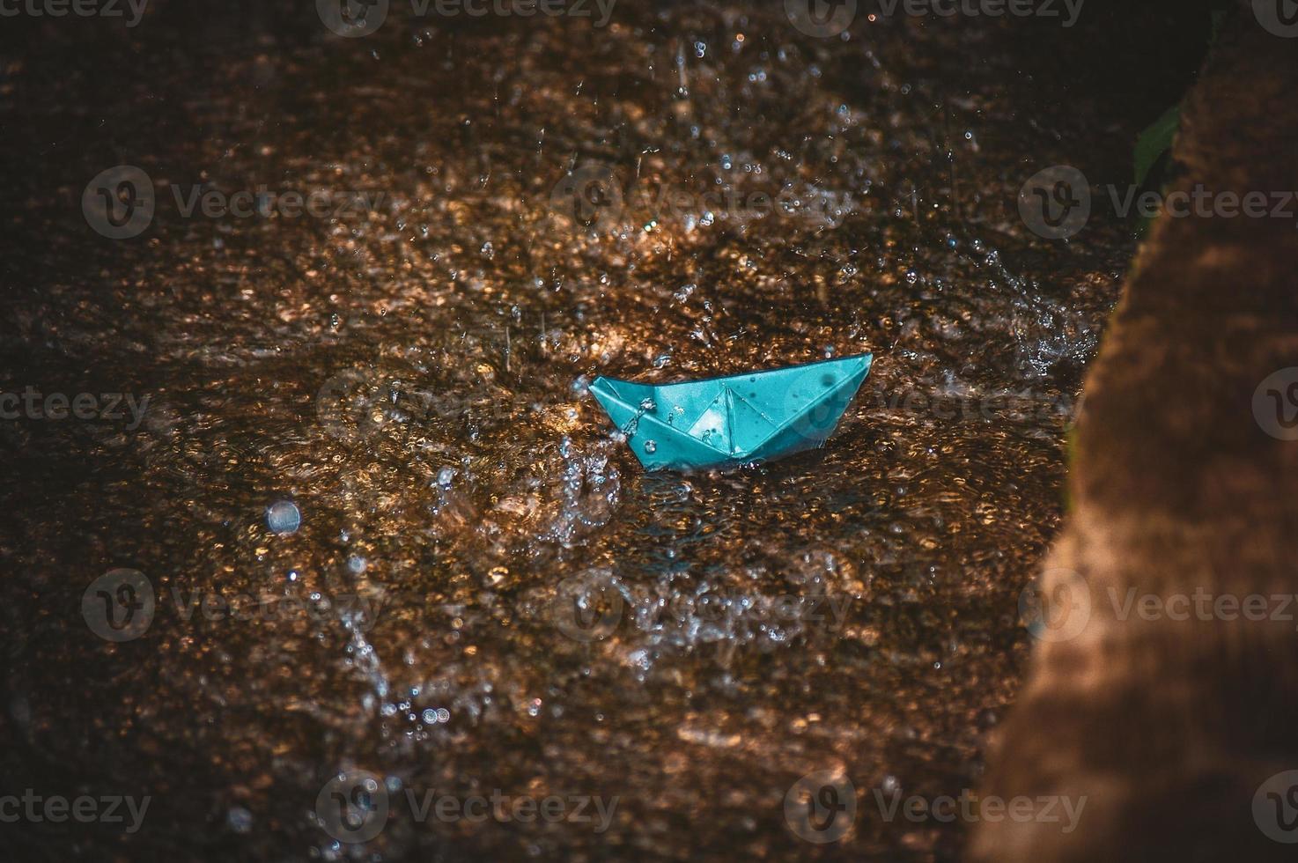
Tell me which of the spot at <619, 244> and the origami paper boat seen at <733, 414> is more distant from the lens.
=> The spot at <619, 244>
What depth would a depth sensor at the camera report for the green leaf seen at <1155, 142>? Round it. Don't use digits.
=> Fifty-three centimetres
I'd like the distance from the camera to the spot at <938, 171>. Round it. Don't use digits.
=> Fifty-five centimetres
Find the real distance, not the image one, between the origami paper boat seen at <733, 414> and the spot at <619, 244>. Round it. Don't use digits.
=> Twelve centimetres
